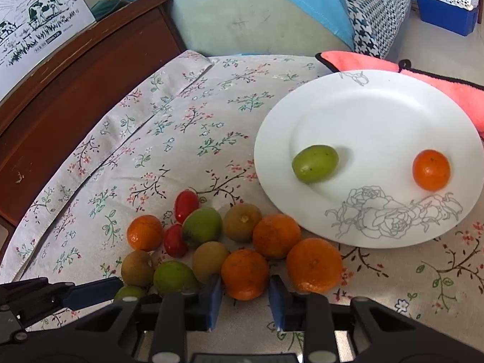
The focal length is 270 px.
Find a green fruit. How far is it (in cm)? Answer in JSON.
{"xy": [315, 162], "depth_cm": 18.3}
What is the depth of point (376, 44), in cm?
35.4
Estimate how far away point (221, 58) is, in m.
0.405
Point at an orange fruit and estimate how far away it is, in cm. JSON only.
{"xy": [313, 261], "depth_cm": 14.4}
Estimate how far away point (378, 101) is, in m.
0.218
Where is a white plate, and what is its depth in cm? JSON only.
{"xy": [379, 117], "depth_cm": 21.0}
